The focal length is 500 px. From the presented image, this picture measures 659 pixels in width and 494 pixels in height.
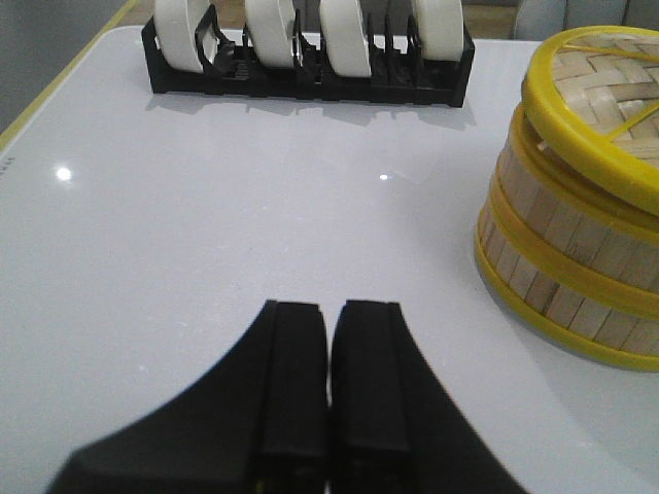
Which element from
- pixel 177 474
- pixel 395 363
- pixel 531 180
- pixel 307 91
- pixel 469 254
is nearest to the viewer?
pixel 177 474

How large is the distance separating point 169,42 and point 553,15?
685 mm

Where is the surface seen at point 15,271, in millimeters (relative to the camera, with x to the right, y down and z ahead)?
(-258, 39, 418)

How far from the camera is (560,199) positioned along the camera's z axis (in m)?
0.334

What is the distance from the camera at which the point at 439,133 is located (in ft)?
1.996

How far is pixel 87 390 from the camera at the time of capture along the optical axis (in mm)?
342

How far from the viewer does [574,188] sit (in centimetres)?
32.3

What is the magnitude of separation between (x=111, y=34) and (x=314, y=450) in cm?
84.7

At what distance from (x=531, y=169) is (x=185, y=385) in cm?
28.1

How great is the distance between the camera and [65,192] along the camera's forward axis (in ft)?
1.622

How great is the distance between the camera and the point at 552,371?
368 mm

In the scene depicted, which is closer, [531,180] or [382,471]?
[382,471]

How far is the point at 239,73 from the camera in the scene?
66.7 centimetres

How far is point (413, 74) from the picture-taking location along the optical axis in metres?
0.673

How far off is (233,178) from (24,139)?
0.241 m

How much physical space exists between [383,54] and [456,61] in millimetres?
119

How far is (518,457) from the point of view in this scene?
0.320 m

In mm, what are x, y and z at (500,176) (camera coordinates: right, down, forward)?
(136, -38, 404)

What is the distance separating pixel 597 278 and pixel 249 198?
312 mm

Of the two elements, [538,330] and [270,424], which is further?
[538,330]

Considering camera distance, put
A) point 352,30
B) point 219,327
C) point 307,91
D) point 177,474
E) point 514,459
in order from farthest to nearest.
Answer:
point 307,91, point 352,30, point 219,327, point 514,459, point 177,474

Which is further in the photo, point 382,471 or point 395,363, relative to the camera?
point 395,363

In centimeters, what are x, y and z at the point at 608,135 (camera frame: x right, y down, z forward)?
(17.7, -5.7, 32.5)
